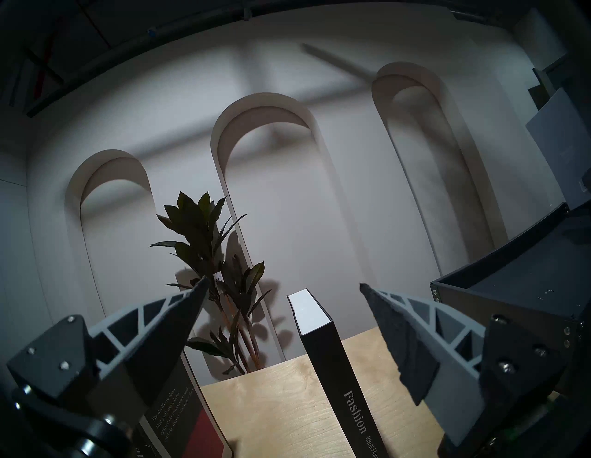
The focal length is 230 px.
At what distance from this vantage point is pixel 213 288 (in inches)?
50.64

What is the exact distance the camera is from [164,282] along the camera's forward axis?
5.312 feet

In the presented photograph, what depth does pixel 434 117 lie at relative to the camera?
6.107ft

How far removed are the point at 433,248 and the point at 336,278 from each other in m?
0.868

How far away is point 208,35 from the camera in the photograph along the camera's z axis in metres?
1.628

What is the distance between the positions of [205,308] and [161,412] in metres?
1.342

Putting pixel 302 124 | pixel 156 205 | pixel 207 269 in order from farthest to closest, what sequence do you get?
pixel 302 124
pixel 156 205
pixel 207 269

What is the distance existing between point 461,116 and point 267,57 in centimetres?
170.1

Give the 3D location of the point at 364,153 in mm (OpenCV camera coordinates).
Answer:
(547, -537, 1597)

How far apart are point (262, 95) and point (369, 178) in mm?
1016

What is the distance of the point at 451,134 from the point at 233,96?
75.80 inches

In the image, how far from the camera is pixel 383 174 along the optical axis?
1.590 metres

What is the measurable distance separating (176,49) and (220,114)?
801 millimetres

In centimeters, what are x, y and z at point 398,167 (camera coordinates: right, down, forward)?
(80.7, -44.2, 159.9)

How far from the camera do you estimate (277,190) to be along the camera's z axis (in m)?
1.740

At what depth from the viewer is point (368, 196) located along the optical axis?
5.155 ft

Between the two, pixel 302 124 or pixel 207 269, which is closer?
pixel 207 269

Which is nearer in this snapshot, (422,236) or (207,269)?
(207,269)

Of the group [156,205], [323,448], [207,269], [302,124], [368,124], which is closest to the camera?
[323,448]

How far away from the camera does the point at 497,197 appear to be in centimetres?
161.4

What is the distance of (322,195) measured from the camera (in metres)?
1.747

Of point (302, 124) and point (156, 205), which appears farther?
point (302, 124)

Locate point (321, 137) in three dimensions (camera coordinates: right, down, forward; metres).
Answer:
(0.232, -0.666, 1.628)
